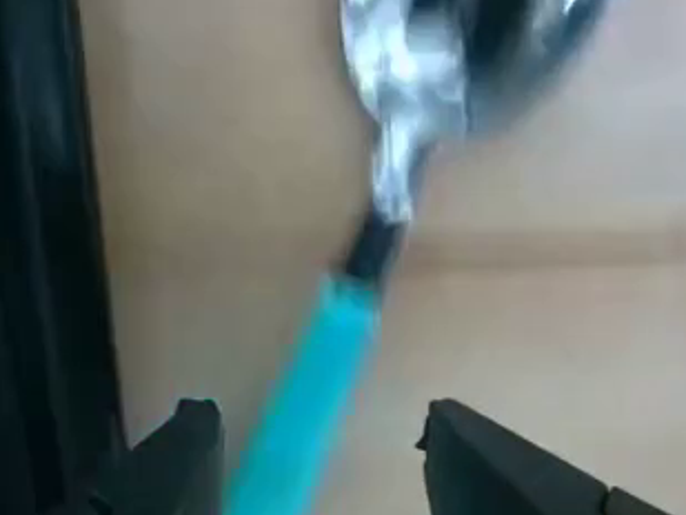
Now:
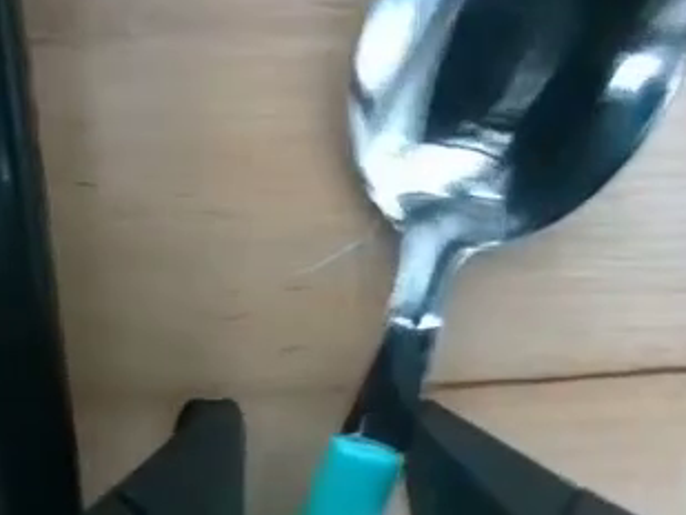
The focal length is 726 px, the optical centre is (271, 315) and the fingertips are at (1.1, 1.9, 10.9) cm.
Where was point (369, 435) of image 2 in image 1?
[353, 291]
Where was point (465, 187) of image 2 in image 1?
[432, 90]
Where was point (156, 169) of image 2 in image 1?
[183, 66]
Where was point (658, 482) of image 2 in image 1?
[601, 355]
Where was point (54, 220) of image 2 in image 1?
[94, 114]
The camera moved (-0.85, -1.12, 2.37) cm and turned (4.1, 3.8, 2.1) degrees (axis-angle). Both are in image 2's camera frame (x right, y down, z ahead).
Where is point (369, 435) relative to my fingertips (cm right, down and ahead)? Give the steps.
Same point in image 1: (353, 291)
Lens distortion: small
With the camera's turn undone = (353, 291) rotated by (-4.1, -3.8, -2.1) degrees = (305, 341)
Shift in y = 341 - 435 = -94 px
Pixels from centre = 341 - 315 = 26 px
Depth = (focal length * move down - pixels from centre * move ahead) / shift = (726 * (-1.12) - 26 * 2.37) / (-94) = (-813.12 - 61.62) / (-94) = -874.74 / (-94) = 9.3 cm
Right of the camera = (x - centre x) * depth / focal length = (369 - 271) * 9.3 / 726 = 1.3 cm
Down from the camera = (y - centre y) * depth / focal length = (435 - 315) * 9.3 / 726 = 1.5 cm
From the fingertips = (right, down, depth) - fingertips = (1.3, 1.5, 9.3) - (1.1, 1.9, 10.9) = (0.2, -0.4, -1.6) cm
If I closed now, would that point be between the fingertips? yes
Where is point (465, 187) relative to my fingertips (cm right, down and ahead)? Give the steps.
Same point in image 1: (432, 90)
Lens distortion: small
With the camera's turn undone = (432, 90) rotated by (-4.1, -3.8, -2.1) degrees = (372, 143)
Shift in x = 372 - 465 = -93 px
Pixels from centre = 372 - 271 = 101 px
Depth = (focal length * move right - pixels from centre * move ahead) / shift = (726 * (-0.85) - 101 * 2.37) / (-93) = (-617.1 - 239.37) / (-93) = -856.47 / (-93) = 9.2 cm
Right of the camera = (x - centre x) * depth / focal length = (465 - 271) * 9.2 / 726 = 2.5 cm
Down from the camera = (y - centre y) * depth / focal length = (187 - 315) * 9.2 / 726 = -1.6 cm
From the fingertips = (right, down, depth) - fingertips = (2.5, -1.6, 9.2) - (1.1, 1.9, 10.9) = (1.4, -3.5, -1.7) cm
If I closed now, would that point be between the fingertips? no
